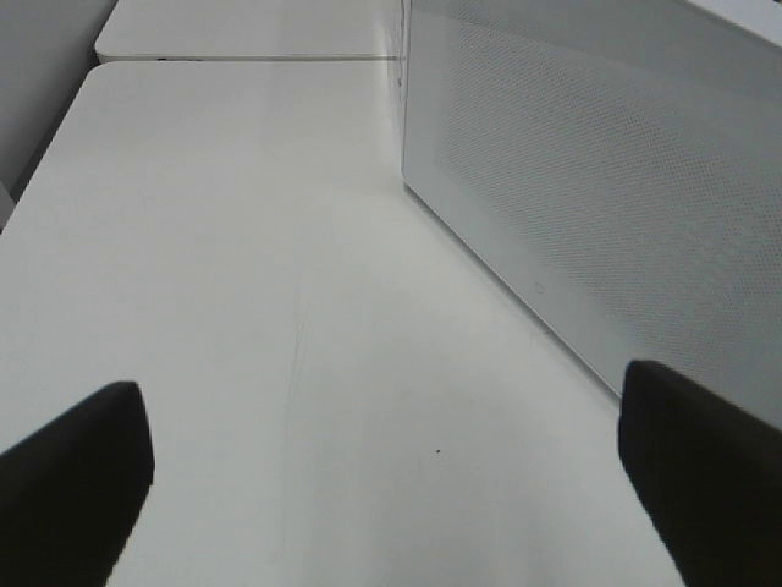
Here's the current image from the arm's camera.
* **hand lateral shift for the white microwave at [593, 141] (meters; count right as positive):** 0.114
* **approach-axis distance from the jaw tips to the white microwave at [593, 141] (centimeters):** 22.8
